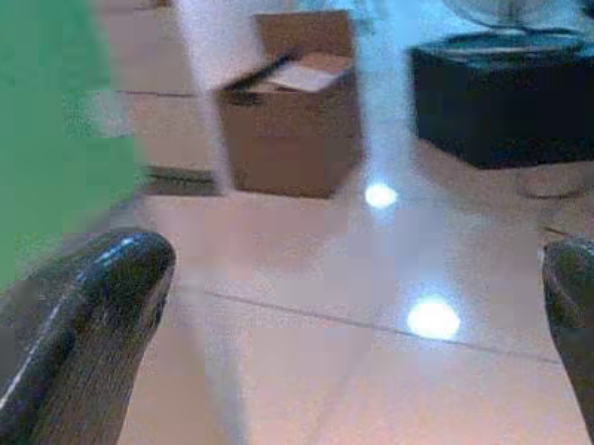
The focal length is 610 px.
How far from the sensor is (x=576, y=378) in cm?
9.3

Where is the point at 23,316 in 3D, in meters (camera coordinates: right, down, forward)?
(-0.033, 0.011, 0.072)

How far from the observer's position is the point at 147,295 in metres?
0.09

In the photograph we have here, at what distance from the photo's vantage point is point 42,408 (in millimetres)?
64

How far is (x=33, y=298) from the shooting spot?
7.5 cm

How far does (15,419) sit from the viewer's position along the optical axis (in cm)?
6.1

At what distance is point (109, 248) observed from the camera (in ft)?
0.29

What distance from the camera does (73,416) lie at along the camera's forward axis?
7.0 cm

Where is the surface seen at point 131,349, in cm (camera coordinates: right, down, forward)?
(-2.4, 1.8, 8.7)

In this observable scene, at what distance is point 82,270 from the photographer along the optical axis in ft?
0.27

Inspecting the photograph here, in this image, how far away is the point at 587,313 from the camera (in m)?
0.09

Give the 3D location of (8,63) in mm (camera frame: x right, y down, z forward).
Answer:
(-218, -120, 455)
